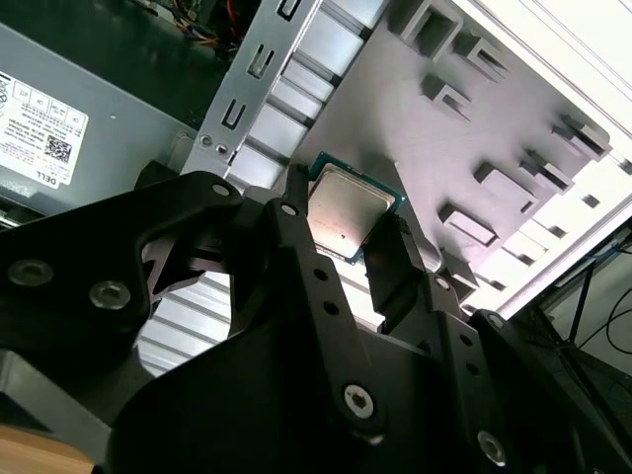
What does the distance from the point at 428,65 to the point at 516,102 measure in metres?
0.08

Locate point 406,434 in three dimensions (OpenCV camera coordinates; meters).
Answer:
(0.016, 0.035, 0.068)

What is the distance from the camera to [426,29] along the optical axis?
0.27 metres

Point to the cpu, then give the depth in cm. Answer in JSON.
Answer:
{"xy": [348, 208], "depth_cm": 14.7}

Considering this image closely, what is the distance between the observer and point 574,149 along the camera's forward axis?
0.33 metres

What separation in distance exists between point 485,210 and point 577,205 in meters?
0.09

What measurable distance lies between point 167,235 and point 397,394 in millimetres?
60

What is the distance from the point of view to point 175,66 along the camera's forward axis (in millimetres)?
281

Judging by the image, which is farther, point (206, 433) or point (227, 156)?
point (227, 156)

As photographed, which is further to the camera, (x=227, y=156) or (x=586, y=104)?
(x=586, y=104)

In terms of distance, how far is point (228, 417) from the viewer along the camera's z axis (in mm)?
60

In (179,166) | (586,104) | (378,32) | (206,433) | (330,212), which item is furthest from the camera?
(586,104)

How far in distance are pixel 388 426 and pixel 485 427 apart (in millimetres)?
21

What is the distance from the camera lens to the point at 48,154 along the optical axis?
0.17 meters

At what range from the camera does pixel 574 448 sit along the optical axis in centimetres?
7.9

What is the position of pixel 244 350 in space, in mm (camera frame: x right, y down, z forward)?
(-13, 21, 72)

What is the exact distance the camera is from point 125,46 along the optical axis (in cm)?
27.4

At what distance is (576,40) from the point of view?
0.29 m
